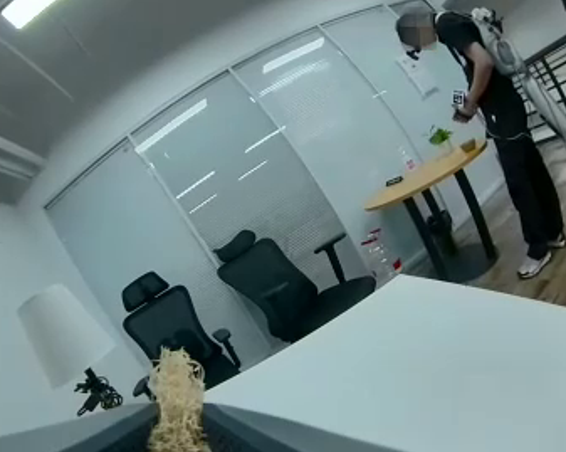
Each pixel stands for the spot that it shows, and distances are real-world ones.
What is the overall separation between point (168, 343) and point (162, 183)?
1.32m

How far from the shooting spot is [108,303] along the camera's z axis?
1.79 m

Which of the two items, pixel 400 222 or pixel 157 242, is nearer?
pixel 157 242

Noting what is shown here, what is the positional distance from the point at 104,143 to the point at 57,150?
0.53m

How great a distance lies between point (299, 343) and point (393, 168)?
226.9cm

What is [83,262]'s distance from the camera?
177.1cm

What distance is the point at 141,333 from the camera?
140.6 centimetres

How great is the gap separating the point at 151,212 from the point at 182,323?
3.308 ft

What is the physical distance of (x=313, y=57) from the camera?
241.1 cm

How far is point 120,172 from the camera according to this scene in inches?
76.05

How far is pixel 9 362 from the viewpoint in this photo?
2.480ft

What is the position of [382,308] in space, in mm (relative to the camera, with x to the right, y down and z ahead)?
(205, 155, 513)

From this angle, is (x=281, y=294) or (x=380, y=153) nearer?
(x=281, y=294)

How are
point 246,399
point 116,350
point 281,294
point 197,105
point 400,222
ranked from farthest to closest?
point 400,222, point 197,105, point 116,350, point 281,294, point 246,399

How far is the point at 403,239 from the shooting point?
2.37 m

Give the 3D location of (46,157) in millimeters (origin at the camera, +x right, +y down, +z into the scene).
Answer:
(-2168, -819, 1773)

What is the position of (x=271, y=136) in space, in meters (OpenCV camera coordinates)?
(-0.074, -0.755, 2.226)

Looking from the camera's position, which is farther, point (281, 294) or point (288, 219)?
point (288, 219)

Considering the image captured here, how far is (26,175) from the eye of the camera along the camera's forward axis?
1620 mm

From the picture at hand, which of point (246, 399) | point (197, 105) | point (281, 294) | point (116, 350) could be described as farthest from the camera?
point (197, 105)

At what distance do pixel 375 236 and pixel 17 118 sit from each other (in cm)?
352.3

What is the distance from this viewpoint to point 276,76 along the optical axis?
2.31 m

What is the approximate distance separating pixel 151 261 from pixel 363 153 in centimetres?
206.7
